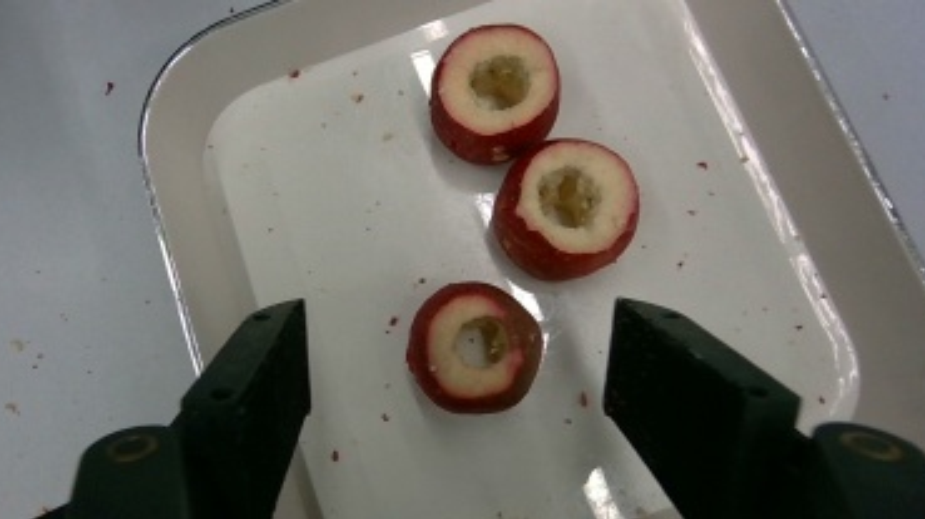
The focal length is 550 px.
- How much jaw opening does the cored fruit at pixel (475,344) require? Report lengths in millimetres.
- Something like 27 millimetres.
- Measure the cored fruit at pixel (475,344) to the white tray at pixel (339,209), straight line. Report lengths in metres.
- My estimate is 0.049 metres.
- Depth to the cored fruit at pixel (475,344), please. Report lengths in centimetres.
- Looks like 11.9 centimetres.
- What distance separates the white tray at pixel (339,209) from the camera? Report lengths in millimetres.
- Roughly 138 millimetres from the viewpoint.
